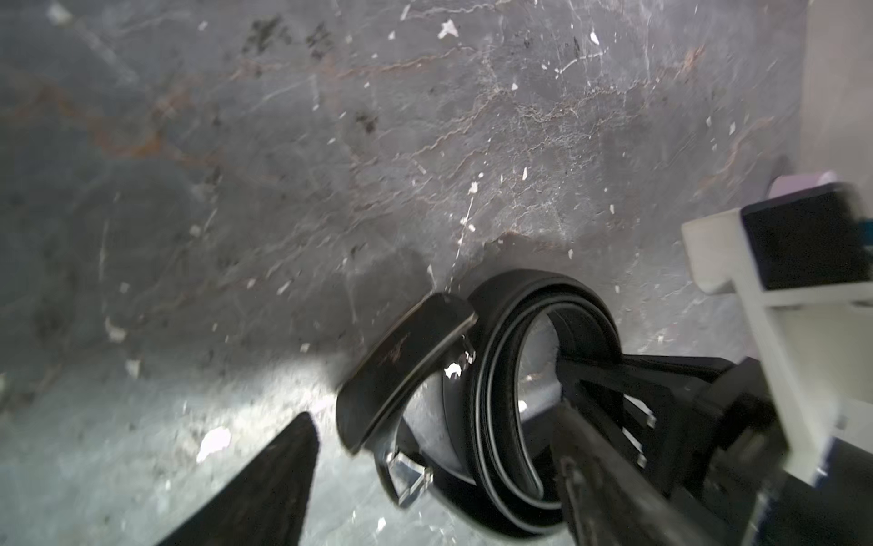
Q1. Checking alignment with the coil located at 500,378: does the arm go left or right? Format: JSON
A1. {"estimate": "right"}

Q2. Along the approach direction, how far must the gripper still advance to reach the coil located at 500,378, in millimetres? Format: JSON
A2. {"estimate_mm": 41}

